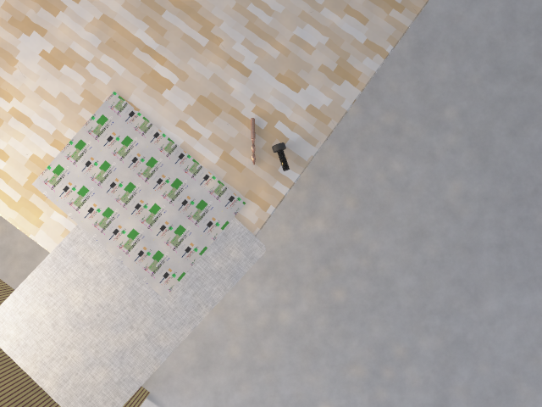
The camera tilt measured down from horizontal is 87°.
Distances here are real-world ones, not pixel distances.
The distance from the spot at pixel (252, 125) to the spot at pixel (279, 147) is 63 millimetres.
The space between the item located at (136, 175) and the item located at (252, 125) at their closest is 58 millimetres.
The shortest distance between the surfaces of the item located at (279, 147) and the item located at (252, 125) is 28 millimetres.
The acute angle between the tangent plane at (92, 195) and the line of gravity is 90°.
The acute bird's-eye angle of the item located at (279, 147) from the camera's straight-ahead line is 21°.
